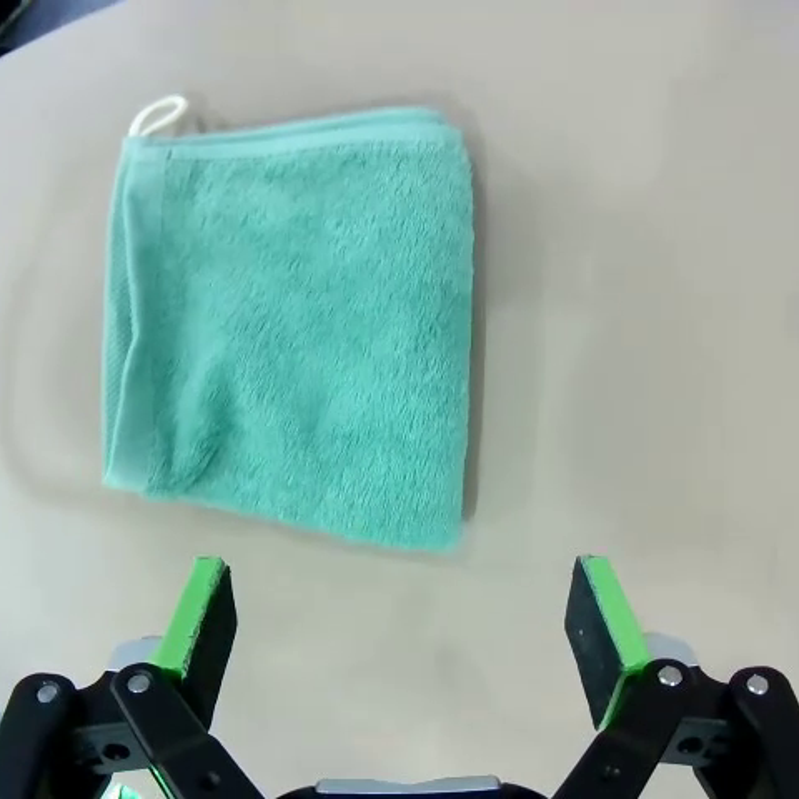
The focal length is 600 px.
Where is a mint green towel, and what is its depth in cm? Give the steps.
Position in the image: (290, 262)
Opposite edges: (282, 519), (293, 123)
Apparent size = √((293 − 282)² + (519 − 123)²) = 396 px
Real size ≈ 18.2 cm
Depth = focal length × real size ÷ apparent size = 600 × 18.2 ÷ 396 = 27.6 cm
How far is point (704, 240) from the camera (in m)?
0.20
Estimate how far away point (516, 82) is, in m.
0.21
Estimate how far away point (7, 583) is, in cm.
41.9
